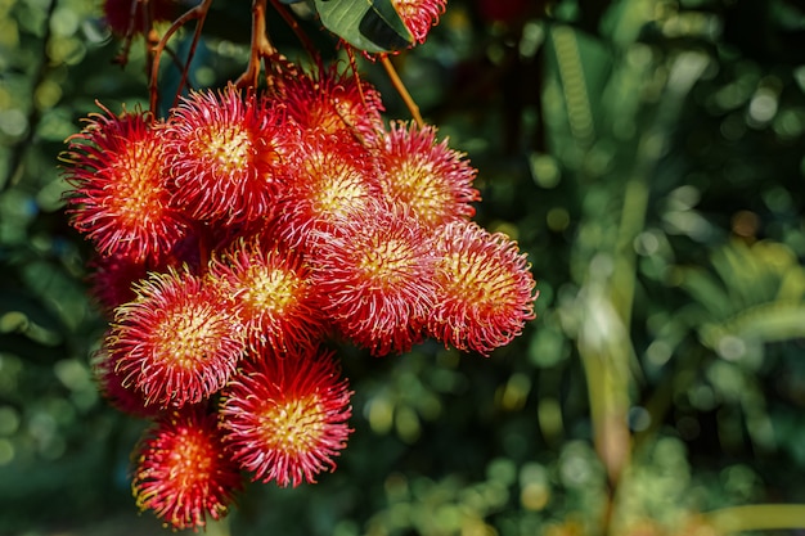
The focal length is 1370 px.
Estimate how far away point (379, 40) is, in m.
0.49
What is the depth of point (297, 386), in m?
0.55
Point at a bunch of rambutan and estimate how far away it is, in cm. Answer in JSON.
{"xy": [273, 274], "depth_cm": 52.9}
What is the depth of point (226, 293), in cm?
53.2
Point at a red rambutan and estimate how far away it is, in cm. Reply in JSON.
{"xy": [121, 187], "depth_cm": 53.2}
